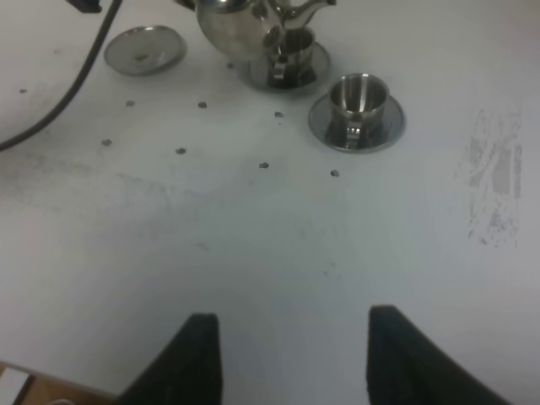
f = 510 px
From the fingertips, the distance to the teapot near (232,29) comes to 38 cm.
